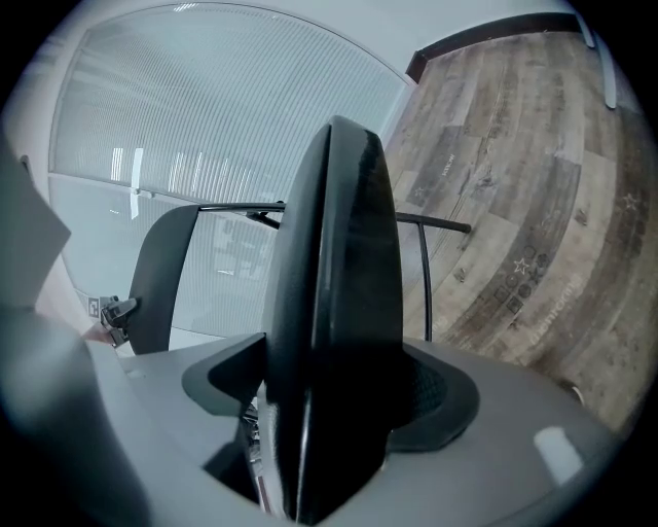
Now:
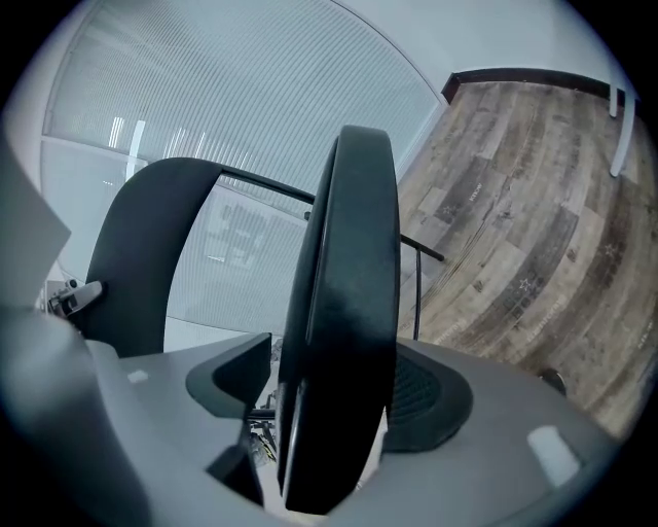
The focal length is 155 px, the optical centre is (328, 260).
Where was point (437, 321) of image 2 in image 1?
[413, 322]
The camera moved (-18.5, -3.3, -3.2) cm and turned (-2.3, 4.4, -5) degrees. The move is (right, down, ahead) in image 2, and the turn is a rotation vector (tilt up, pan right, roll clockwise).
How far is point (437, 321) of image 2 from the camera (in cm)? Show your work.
Match in image 1: (413, 322)
Lens distortion: too large to triangulate
Depth ≈ 47.8 cm
